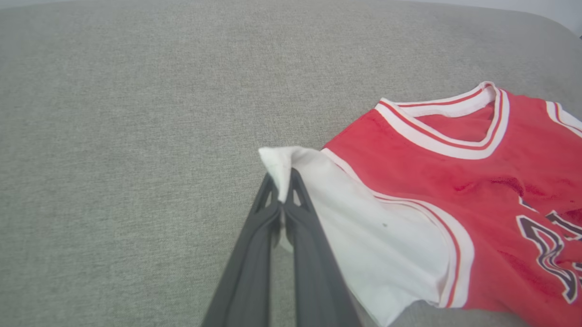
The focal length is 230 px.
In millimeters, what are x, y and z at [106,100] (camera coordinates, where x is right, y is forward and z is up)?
(-164, 203, 56)

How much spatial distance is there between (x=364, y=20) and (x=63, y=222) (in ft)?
1.227

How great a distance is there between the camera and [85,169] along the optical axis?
0.174 metres

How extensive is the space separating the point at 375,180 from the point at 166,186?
0.161m

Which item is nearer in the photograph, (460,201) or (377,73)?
(460,201)

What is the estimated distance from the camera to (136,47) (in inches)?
9.32

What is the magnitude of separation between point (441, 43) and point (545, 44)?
0.227 m

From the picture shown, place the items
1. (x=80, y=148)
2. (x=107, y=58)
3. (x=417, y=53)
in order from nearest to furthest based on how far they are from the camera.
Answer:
(x=80, y=148), (x=107, y=58), (x=417, y=53)

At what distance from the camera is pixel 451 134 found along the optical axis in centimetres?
21.4

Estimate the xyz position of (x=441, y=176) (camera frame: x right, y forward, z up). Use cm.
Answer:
(12.6, 19.2, -1.1)

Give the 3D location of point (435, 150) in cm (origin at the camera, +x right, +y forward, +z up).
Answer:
(12.8, 20.2, 1.2)

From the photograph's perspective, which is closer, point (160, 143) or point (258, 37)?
point (160, 143)

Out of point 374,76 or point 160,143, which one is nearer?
point 160,143

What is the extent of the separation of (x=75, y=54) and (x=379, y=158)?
316mm

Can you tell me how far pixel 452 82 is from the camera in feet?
0.846

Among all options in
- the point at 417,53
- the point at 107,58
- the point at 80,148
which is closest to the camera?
the point at 80,148

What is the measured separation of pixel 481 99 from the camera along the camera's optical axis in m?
0.243

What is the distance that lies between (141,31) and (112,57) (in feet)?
0.157

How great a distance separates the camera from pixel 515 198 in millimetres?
181

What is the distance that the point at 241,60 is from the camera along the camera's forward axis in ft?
0.785

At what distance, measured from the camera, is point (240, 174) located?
185 mm

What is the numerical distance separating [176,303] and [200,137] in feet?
0.394

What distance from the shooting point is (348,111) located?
22.2cm
